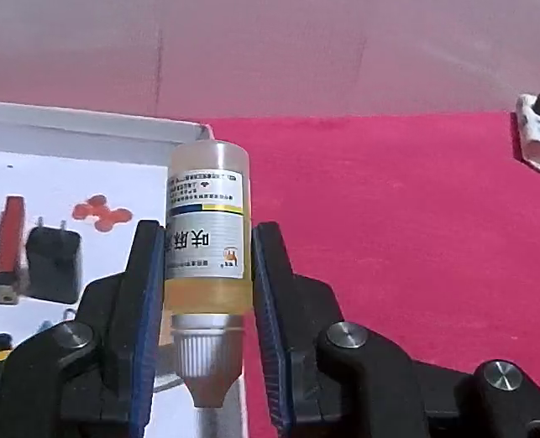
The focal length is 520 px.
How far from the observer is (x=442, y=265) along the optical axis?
1.226 feet

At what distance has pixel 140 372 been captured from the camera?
7.8 centimetres

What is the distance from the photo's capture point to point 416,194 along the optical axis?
43.5 centimetres

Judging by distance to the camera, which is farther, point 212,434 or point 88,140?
point 88,140

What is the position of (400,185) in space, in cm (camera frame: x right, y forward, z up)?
(11.4, 44.1, 2.7)

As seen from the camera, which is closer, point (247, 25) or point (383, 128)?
point (247, 25)

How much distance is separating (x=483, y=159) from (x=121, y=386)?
496 mm

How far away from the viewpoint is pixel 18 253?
0.283 meters

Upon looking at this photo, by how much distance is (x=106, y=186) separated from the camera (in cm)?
36.9

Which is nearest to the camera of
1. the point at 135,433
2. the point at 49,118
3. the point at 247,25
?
the point at 135,433

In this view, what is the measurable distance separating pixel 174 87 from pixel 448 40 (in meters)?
0.292

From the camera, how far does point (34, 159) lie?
1.216ft

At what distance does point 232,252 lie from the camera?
11.2 cm

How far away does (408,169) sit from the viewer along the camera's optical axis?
0.464 metres

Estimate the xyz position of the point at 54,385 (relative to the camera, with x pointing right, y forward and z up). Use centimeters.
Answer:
(-3.1, 7.0, -2.6)

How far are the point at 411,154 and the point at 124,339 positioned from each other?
0.440 meters

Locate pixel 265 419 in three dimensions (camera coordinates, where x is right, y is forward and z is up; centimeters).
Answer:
(0.0, 26.1, -10.7)

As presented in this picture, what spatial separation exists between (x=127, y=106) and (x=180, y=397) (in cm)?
27.8

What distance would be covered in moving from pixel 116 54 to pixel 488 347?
0.367 metres

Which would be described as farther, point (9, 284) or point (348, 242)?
point (348, 242)

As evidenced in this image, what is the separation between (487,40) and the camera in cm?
52.2

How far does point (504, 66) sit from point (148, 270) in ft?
1.896

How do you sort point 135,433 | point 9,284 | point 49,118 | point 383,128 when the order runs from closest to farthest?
point 135,433
point 9,284
point 49,118
point 383,128
